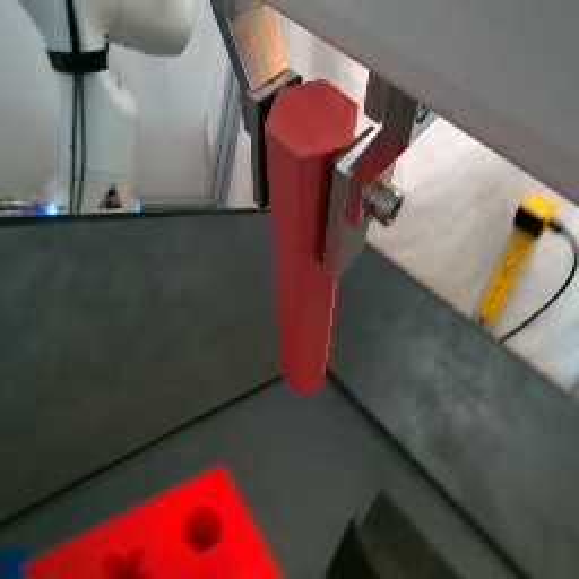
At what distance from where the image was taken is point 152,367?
1.421 feet

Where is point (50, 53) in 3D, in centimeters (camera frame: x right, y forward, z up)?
(-31.7, 48.0, 24.5)

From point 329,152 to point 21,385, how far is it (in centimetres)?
36.3

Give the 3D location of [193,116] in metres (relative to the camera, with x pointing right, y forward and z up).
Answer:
(-0.258, 1.019, 0.381)

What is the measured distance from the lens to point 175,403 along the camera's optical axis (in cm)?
44.8

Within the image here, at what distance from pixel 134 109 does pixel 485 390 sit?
643mm

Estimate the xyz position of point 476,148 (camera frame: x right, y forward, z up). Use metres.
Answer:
(0.346, 0.627, 0.193)

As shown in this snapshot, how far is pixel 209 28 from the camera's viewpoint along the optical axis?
0.96 metres

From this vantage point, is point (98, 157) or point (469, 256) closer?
point (98, 157)

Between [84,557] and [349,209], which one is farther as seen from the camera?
[84,557]

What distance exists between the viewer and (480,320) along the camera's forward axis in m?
0.63

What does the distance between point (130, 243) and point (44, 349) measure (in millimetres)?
130

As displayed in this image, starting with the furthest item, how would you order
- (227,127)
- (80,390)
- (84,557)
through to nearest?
(227,127)
(80,390)
(84,557)

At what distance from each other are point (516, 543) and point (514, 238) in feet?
1.15

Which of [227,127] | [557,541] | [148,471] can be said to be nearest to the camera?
[148,471]

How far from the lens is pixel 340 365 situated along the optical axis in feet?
2.07

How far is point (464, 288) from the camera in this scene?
2.222ft

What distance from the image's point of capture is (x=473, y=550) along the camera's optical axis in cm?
46.9

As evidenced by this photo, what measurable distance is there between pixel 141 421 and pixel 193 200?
29.59 inches

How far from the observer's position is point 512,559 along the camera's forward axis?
1.534ft

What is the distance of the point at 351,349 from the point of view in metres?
0.63

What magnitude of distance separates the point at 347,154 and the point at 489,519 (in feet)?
1.75
